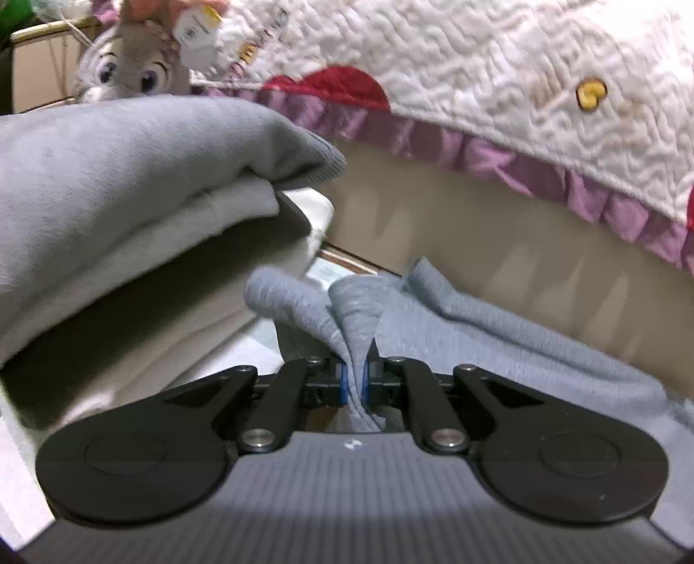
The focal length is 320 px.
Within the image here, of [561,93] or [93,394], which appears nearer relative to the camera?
[93,394]

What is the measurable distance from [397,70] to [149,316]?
0.342 meters

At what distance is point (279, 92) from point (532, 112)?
1.029 feet

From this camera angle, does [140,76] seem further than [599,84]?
Yes

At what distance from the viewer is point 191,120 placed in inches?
5.94

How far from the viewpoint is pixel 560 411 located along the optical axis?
62 millimetres

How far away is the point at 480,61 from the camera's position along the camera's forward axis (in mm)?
264

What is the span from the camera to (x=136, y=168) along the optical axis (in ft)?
0.422

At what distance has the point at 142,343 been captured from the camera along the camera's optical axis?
189mm

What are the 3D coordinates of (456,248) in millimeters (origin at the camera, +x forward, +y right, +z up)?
(390, 131, 29)

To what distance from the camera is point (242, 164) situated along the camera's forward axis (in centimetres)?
20.0

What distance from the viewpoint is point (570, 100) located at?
23.6 cm

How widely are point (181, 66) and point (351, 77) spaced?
26.8 centimetres

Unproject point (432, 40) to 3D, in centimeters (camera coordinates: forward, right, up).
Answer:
(27.8, 8.8, 25.2)

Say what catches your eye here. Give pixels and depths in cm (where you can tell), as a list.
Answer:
- plush toy (130, 74): 30.9 cm
- grey-blue garment (499, 330)

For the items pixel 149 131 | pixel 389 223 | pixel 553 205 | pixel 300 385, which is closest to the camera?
pixel 300 385

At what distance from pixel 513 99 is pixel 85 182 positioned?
13.75 inches

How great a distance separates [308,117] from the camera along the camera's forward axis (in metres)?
0.378
